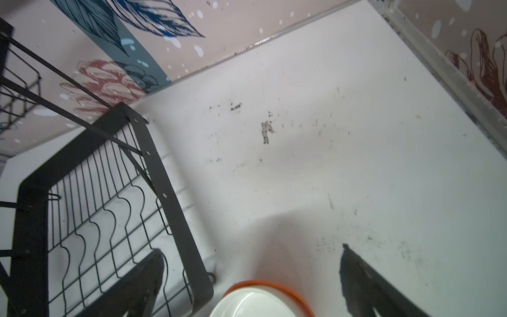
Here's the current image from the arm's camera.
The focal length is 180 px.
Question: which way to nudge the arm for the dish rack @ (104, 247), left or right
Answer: left

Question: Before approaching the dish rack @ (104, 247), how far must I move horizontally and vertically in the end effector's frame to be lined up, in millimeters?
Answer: left by 267 and down by 198

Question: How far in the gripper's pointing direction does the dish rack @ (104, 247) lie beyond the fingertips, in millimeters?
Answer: 161

